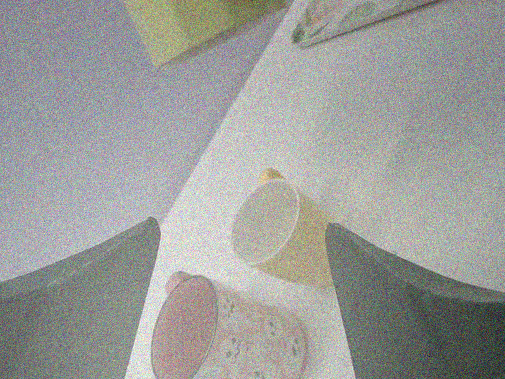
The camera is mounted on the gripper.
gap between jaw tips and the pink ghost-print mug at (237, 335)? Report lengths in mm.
121 mm
